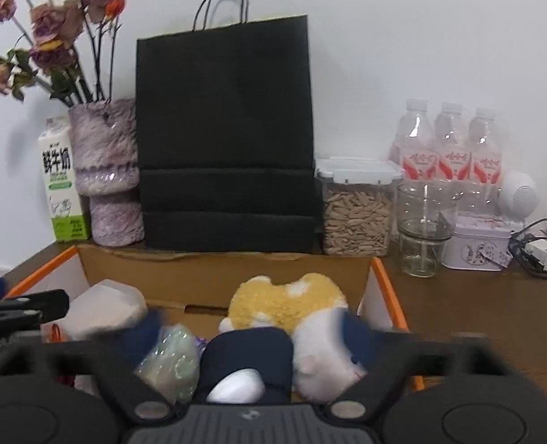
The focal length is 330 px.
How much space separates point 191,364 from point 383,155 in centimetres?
44.4

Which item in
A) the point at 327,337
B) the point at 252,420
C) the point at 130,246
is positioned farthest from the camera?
the point at 130,246

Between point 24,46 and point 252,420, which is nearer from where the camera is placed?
point 252,420

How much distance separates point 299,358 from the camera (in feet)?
0.73

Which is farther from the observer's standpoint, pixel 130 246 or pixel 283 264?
pixel 130 246

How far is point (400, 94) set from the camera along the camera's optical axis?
48.2cm

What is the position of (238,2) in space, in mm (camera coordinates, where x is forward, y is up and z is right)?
(466, 368, -52)

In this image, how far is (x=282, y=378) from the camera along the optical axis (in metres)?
0.21

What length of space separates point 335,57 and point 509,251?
1.324ft

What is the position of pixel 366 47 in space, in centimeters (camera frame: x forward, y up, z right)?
(46.5, 27.7, 15.1)

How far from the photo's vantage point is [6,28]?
51.1cm

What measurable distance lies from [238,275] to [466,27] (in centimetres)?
53.3

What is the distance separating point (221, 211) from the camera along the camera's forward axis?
18.36 inches

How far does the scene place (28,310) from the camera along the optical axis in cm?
12.1

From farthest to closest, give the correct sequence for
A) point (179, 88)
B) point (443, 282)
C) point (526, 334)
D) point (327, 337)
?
point (179, 88)
point (443, 282)
point (526, 334)
point (327, 337)

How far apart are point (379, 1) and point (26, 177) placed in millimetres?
829

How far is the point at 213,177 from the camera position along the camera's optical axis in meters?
0.45

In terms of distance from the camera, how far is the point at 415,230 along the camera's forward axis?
42.2 centimetres

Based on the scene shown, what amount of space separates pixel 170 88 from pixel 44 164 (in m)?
0.29

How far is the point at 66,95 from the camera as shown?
435 mm

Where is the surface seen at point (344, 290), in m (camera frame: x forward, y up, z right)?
(0.318, -0.067, 0.070)

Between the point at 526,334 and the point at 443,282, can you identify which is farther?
the point at 443,282

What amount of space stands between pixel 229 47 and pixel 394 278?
370 mm
